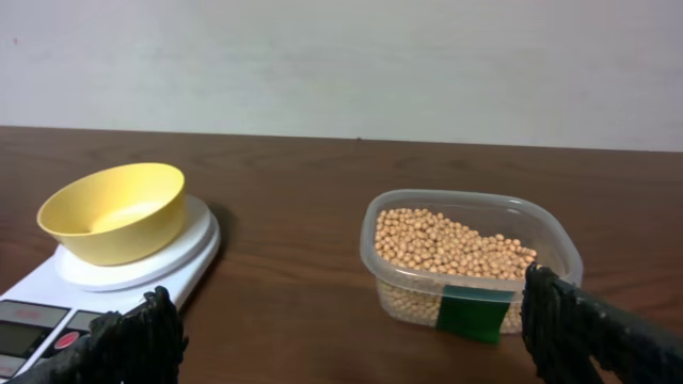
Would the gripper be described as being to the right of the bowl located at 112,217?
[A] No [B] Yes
B
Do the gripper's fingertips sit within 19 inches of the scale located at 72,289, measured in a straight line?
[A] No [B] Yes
B
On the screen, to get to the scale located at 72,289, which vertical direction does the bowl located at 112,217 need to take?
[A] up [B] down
B
